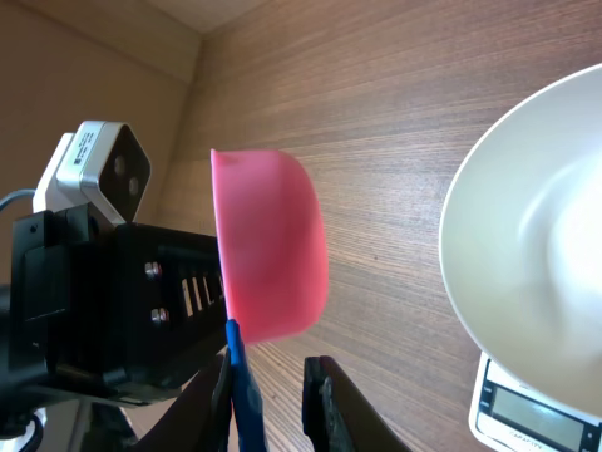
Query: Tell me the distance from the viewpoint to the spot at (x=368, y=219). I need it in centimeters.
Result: Maybe 42.7 cm.
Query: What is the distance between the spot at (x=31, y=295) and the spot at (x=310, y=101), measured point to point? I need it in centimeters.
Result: Somewhere around 45.4 cm.
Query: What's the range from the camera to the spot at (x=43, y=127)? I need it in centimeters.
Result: Depth: 67.7 cm.
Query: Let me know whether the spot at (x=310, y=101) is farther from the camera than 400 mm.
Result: yep
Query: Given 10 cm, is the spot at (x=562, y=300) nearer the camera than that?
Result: nope
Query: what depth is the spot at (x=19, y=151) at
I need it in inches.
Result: That's 26.0 in.
